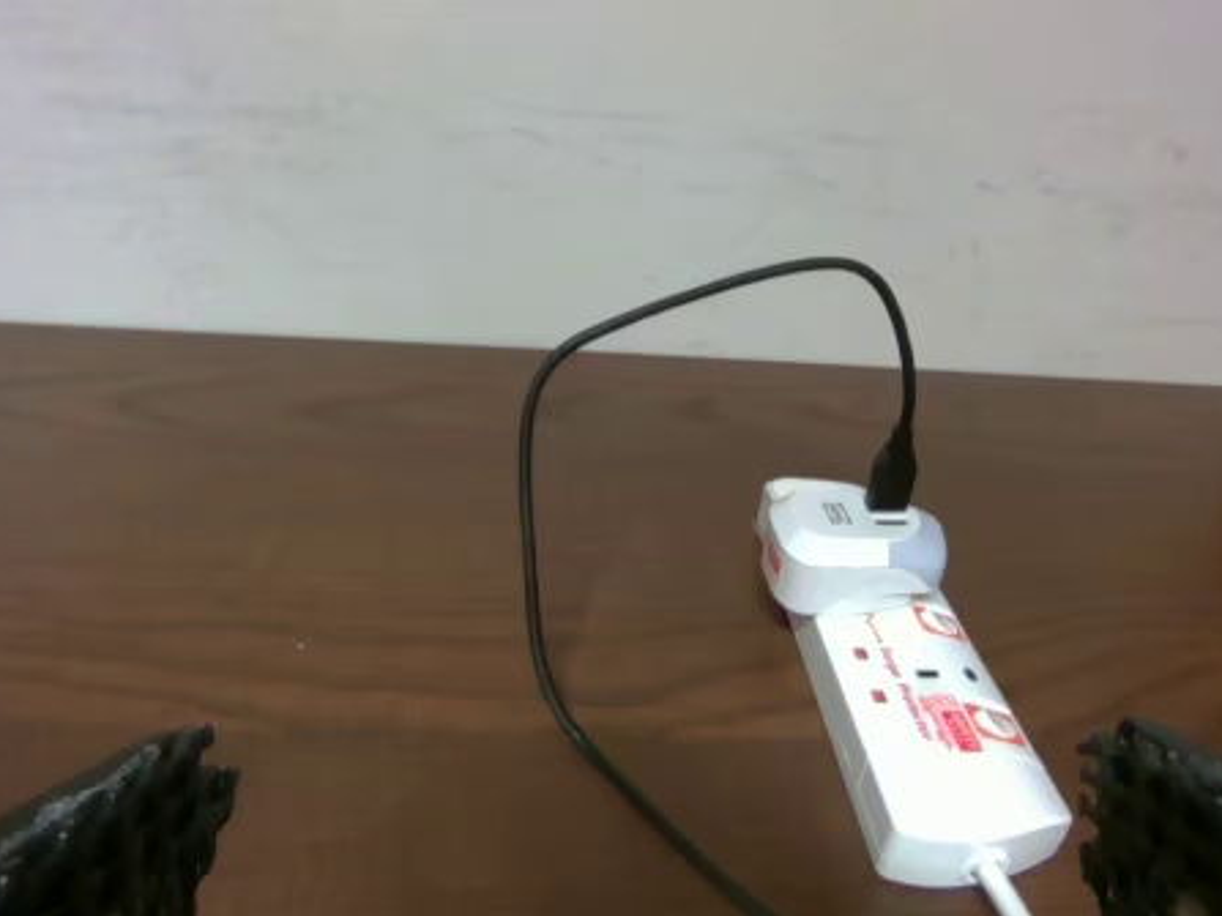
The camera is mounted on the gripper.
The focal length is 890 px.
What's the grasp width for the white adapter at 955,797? 5.9 cm.
